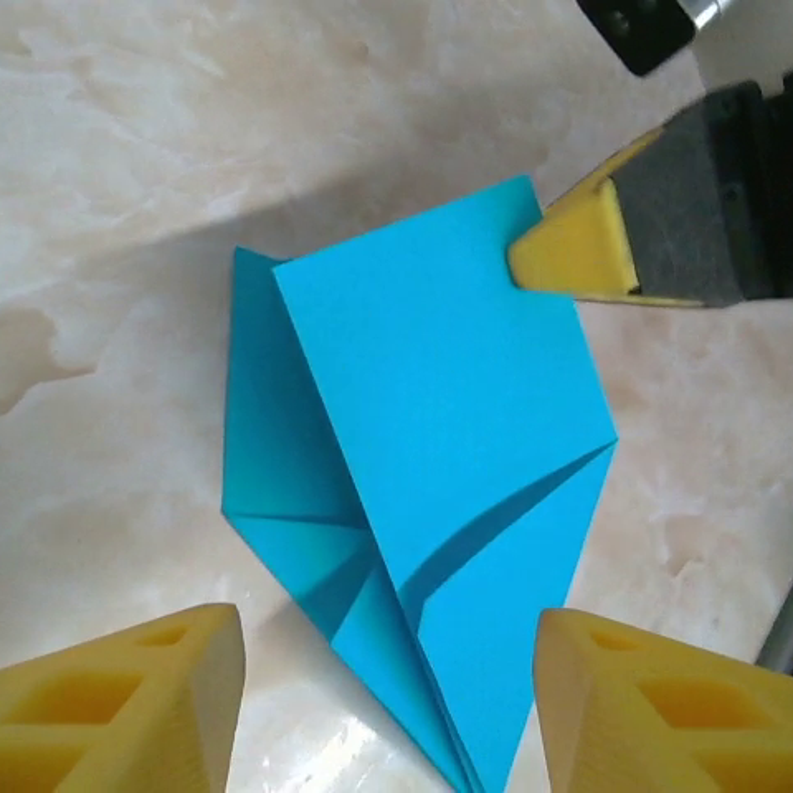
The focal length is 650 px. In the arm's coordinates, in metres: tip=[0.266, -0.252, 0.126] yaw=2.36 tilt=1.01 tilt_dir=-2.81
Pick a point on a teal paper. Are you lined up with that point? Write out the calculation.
Teal paper: at (422, 430)
Spot straight below the gripper: (159, 657)
Gap right in the picture ≈ 0.053 m
Gap up in the picture ≈ 0.063 m
Picture right, in the arm's axes = (cos(yaw), sin(yaw)) = (cos(2.36), sin(2.36)) = (-0.710, 0.704)
Picture up, in the arm's axes = (-sin(yaw), cos(yaw)) = (-0.704, -0.710)
Move = gap right * picture right + gap up * picture up = 0.053 * (-0.710, 0.704) + 0.063 * (-0.704, -0.710) = (-0.082, -0.007) m
Goal = tip + move = (0.266, -0.252) + (-0.082, -0.007) = (0.184, -0.259) m
Distance to move = sqrt((-0.082)^2 + (-0.007)^2) = 0.082 m
Lined up (within 0.02 m)? 0.082 >= 0.02, so no
